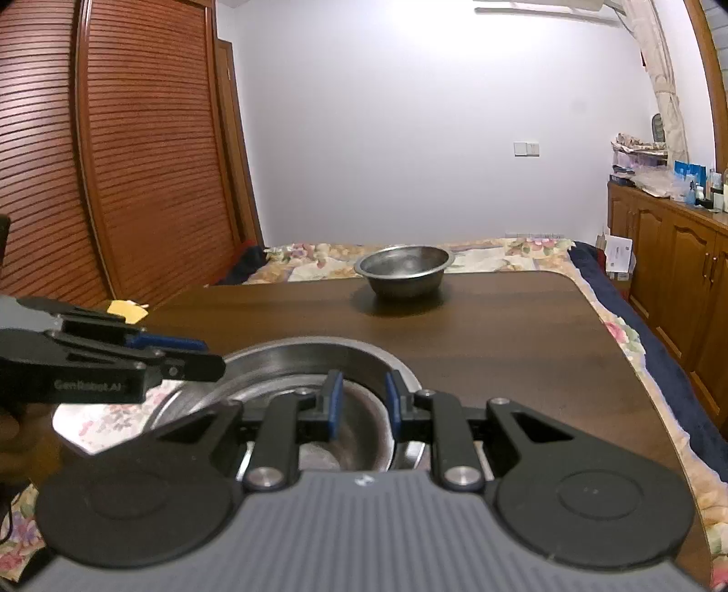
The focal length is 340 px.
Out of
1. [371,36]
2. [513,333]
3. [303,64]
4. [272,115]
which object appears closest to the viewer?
[513,333]

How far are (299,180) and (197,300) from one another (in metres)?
1.88

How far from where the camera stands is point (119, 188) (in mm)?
808

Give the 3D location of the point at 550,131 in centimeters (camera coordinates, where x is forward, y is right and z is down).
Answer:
(165.6, 113.9, -103.2)

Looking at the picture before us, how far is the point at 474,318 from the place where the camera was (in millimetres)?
345

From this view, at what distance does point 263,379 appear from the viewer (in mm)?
199

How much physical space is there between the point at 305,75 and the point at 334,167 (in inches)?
27.30

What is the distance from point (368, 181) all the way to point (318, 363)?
2.07 meters

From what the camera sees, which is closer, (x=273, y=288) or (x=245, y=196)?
(x=273, y=288)

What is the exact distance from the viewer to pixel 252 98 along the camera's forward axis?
2017 millimetres

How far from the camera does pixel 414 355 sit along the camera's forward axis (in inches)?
11.88

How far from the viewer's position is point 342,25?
5.448ft

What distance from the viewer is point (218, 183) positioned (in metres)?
1.29

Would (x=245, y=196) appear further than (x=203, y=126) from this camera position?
Yes

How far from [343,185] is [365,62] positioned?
85.9 cm

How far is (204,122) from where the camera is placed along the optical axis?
3.771 ft

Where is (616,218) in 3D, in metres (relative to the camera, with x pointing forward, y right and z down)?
(1.621, 1.558, -0.505)

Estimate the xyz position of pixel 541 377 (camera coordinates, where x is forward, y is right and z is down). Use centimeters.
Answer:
(24.1, 14.2, 6.3)

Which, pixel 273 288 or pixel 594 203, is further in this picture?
pixel 594 203

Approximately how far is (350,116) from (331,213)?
2.223 feet

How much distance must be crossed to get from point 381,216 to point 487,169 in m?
0.76

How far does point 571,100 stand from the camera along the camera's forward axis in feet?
5.00

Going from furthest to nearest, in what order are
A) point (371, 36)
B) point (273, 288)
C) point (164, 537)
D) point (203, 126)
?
point (371, 36) > point (203, 126) > point (273, 288) > point (164, 537)
